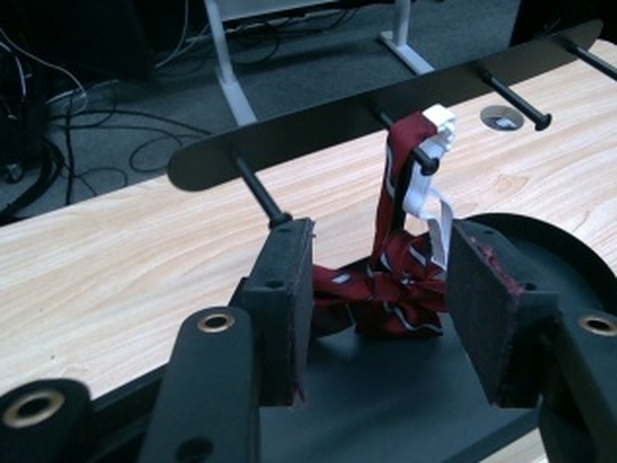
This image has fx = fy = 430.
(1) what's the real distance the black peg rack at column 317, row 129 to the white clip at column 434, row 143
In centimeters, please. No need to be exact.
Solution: 5
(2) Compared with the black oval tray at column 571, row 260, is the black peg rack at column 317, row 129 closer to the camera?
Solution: Yes.
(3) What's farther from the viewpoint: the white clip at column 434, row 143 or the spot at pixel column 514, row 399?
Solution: white clip at column 434, row 143
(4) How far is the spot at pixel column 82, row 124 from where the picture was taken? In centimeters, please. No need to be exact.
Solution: 160
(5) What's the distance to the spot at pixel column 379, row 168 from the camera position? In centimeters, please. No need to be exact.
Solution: 43
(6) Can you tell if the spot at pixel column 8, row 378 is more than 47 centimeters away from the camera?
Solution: No.
